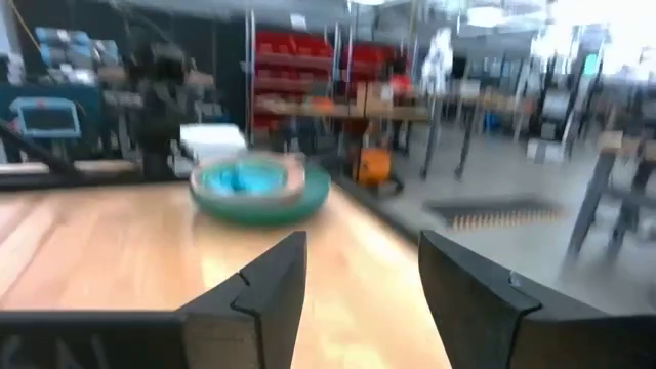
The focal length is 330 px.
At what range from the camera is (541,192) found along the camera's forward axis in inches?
142.56

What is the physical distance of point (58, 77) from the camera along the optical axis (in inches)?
90.04

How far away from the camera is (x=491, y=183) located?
149.13 inches

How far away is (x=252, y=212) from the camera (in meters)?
0.498

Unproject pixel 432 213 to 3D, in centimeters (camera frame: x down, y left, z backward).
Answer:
(23.2, -89.4, -288.5)

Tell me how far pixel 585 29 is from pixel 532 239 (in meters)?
4.337

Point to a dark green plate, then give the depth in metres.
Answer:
(269,211), 0.502 metres

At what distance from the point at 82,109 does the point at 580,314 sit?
284.9 centimetres

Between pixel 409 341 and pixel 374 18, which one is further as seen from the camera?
pixel 374 18

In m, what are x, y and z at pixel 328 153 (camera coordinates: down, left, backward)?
(-0.332, 0.008, -3.264)

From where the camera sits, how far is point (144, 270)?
15.86 inches

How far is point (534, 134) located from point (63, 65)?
6394mm

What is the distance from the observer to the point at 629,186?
2157mm

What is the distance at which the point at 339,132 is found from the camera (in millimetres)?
3620

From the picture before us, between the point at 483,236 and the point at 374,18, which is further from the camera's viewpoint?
the point at 374,18

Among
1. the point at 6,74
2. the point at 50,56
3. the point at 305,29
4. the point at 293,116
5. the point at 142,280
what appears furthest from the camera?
the point at 305,29

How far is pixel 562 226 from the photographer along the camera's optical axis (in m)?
2.820

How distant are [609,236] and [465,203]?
3.592 feet
